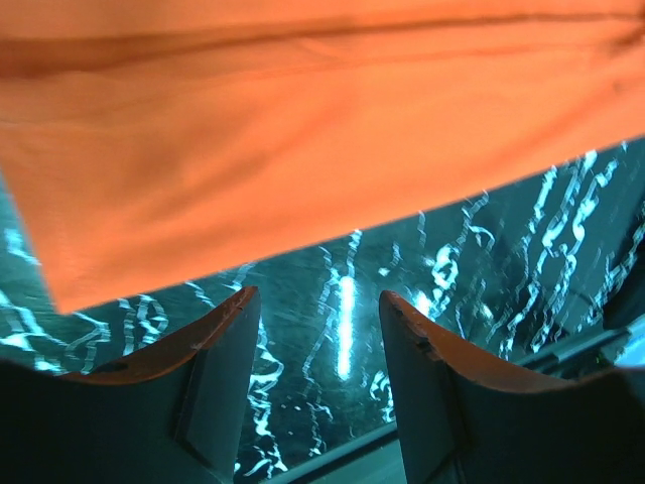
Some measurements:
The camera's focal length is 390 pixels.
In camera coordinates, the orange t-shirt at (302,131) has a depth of 7.6 inches.
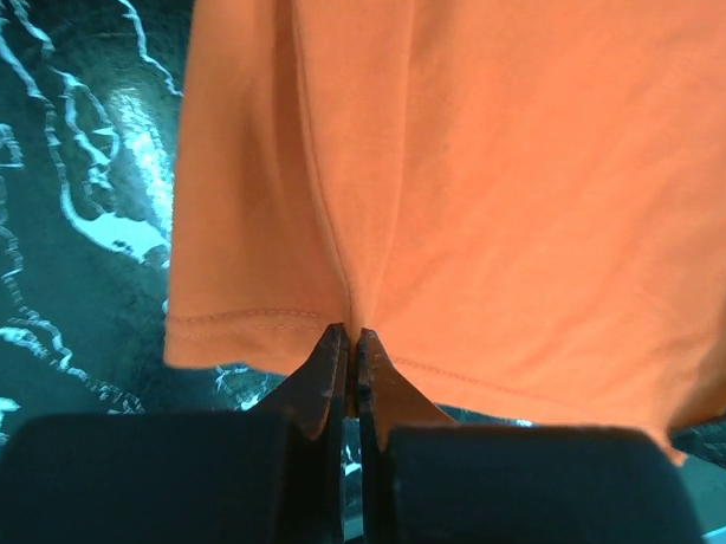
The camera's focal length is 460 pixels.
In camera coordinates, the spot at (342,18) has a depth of 5.5 inches.
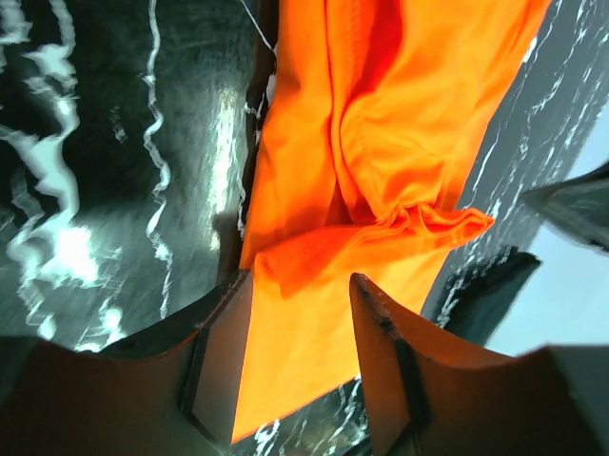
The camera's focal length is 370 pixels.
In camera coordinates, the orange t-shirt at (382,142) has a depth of 8.5 inches.
